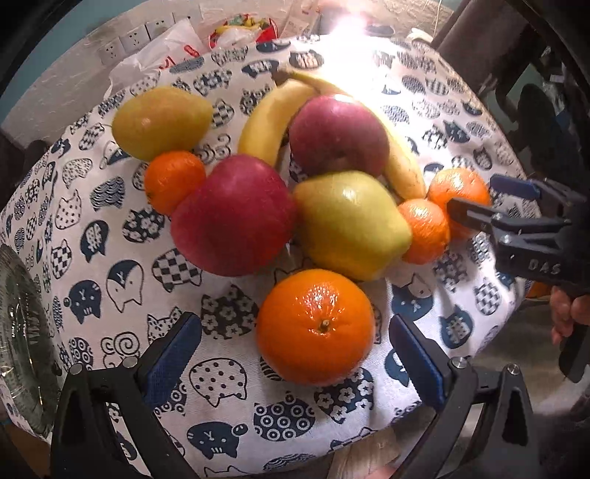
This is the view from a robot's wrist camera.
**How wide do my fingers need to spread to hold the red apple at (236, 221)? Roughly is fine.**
7 cm

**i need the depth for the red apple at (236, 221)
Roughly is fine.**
10 cm

